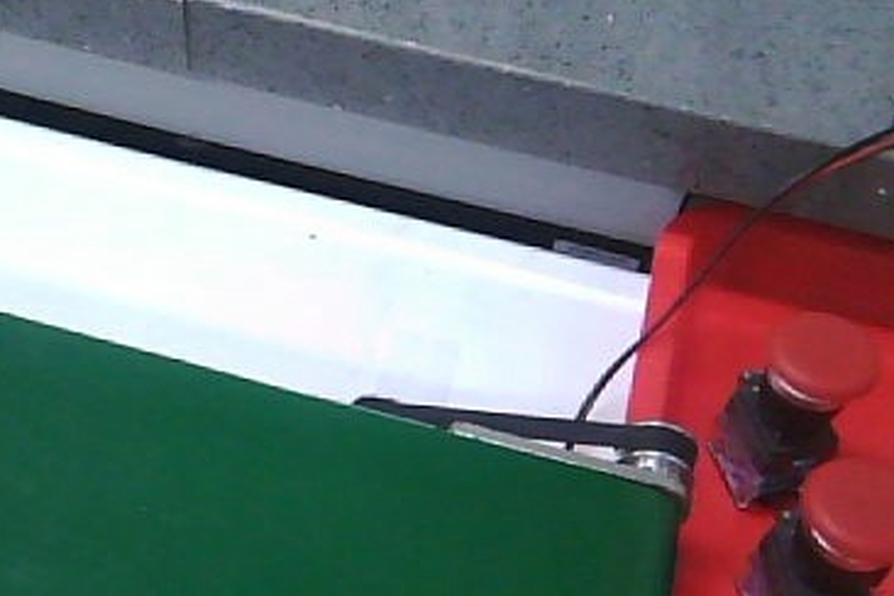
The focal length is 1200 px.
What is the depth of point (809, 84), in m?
0.47
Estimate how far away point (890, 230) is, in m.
0.47
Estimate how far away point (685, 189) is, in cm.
48.9
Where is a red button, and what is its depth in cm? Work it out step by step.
Position in the image: (865, 514)
Edges: (836, 459), (890, 566)
Apparent size = √((890 - 836)² + (566 - 459)²) = 120 px
Actual size ≈ 3.6 cm
Depth = focal length · actual size / apparent size = 1200 · 3.6 / 120 = 36.0 cm
